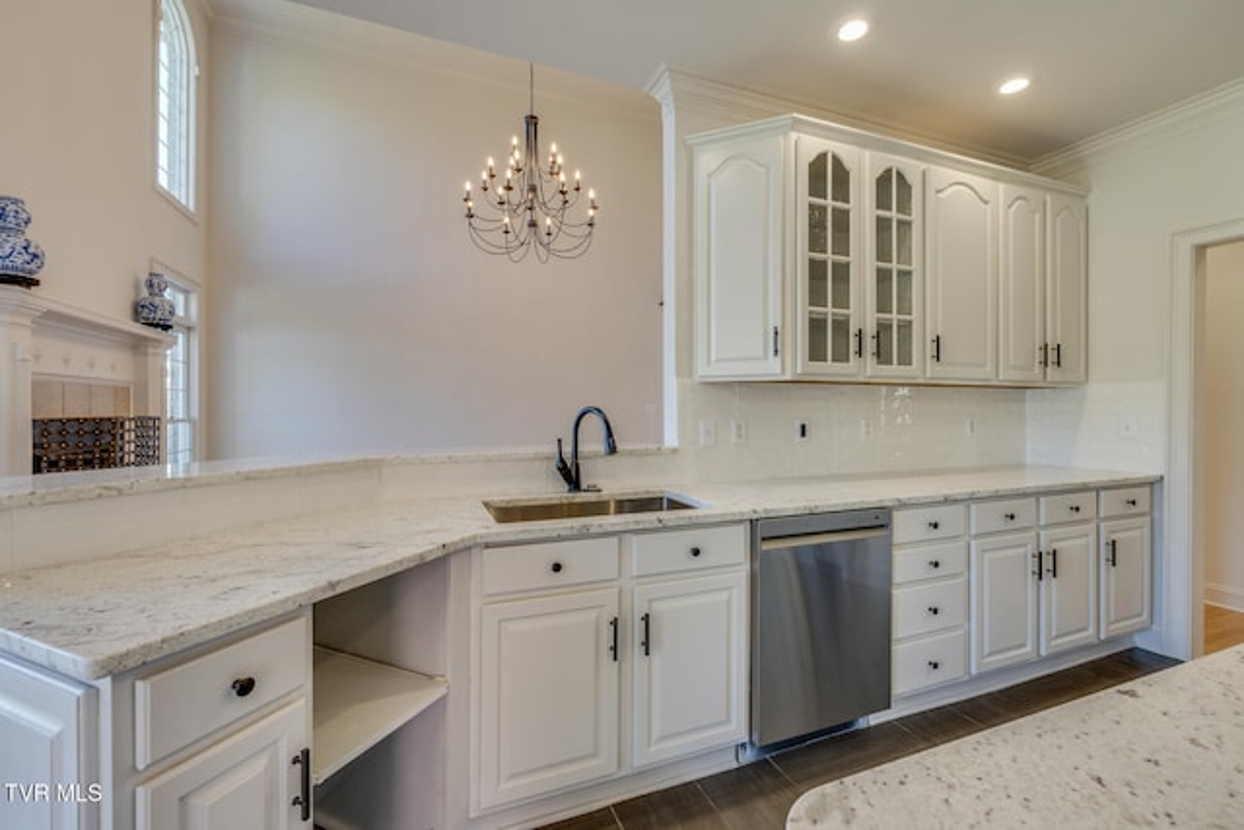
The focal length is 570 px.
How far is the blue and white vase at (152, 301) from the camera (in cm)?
365.4
